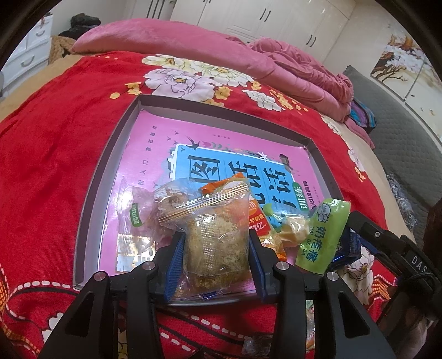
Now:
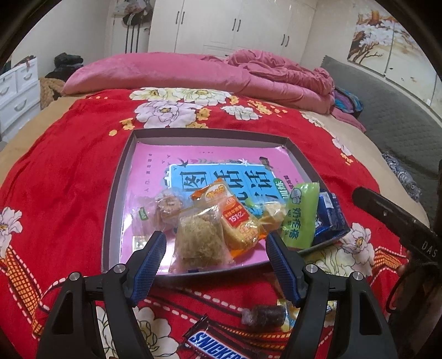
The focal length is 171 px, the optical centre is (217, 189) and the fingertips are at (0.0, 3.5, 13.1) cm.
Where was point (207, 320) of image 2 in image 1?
[203, 349]
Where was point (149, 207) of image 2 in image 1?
[144, 195]
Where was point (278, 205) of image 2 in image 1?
[302, 220]
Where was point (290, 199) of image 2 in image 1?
[316, 215]
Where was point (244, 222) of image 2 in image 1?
[263, 236]
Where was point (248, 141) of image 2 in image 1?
[270, 133]
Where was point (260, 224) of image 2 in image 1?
[280, 240]
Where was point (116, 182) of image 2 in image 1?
[106, 156]
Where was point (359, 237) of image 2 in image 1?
[364, 263]
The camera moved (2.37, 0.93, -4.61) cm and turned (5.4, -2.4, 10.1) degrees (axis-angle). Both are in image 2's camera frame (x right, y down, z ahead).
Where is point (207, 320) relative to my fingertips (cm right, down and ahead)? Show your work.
Match in image 1: (203, 349)
Lens distortion: too large to triangulate
Estimated depth ~ 11.4 cm
Right of the camera ~ -0.9 cm
Down from the camera ~ 11.1 cm
From the fingertips = (right, down, depth) - fingertips = (-0.9, 11.1, 11.4) - (0.0, 3.5, 13.1) = (-0.9, 7.6, -1.7) cm
Is that point where the fingertips would close? no
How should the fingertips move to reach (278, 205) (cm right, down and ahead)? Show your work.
Match in image 1: (302, 220)
Lens distortion: too large to triangulate
Estimated depth ~ 18.9 cm
Right of the camera ~ 7.0 cm
Down from the camera ~ 1.9 cm
From the fingertips = (right, down, depth) - fingertips = (7.0, 1.9, 18.9) - (0.0, 3.5, 13.1) = (7.0, -1.6, 5.8) cm
Is that point where the fingertips would close? no
